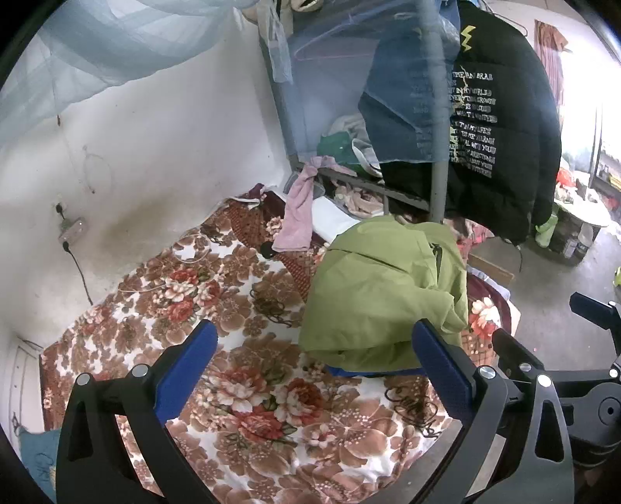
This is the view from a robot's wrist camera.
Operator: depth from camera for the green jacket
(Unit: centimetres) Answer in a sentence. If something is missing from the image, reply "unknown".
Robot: I'd estimate 41.3cm.
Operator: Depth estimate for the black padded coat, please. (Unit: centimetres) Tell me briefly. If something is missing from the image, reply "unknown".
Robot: Around 39.5cm.
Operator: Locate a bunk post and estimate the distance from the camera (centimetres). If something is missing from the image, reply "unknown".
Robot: column 439, row 182, 59.1cm
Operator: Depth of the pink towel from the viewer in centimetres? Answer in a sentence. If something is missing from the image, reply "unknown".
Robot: It's roughly 103.4cm from the lens.
